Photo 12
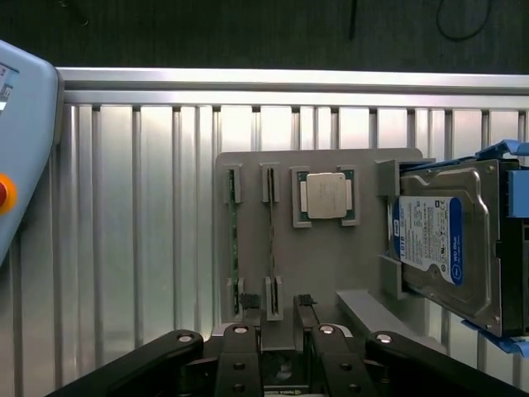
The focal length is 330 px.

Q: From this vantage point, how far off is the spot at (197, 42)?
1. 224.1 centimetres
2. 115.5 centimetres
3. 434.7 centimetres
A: 2. 115.5 centimetres
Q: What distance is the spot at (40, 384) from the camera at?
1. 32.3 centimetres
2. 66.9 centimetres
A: 1. 32.3 centimetres
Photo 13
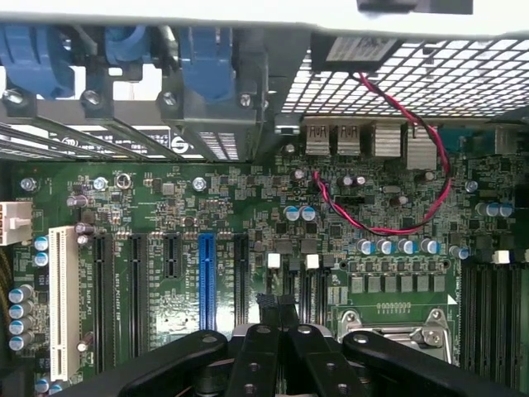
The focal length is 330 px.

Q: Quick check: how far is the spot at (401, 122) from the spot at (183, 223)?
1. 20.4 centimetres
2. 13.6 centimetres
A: 2. 13.6 centimetres
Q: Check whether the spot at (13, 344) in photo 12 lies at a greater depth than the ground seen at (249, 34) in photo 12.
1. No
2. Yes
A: 1. No
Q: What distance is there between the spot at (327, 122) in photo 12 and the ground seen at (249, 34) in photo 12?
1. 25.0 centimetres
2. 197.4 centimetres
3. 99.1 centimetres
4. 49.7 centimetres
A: 3. 99.1 centimetres
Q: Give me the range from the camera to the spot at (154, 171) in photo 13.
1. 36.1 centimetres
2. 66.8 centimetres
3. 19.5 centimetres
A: 3. 19.5 centimetres
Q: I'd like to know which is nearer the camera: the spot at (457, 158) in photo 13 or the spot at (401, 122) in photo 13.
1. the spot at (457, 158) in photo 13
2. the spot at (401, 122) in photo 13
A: 2. the spot at (401, 122) in photo 13
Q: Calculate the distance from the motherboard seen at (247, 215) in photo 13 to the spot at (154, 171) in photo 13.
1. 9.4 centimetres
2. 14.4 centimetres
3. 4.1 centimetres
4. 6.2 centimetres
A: 4. 6.2 centimetres
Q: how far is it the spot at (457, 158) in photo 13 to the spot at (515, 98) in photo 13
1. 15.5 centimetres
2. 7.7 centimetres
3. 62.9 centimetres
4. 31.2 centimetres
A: 2. 7.7 centimetres
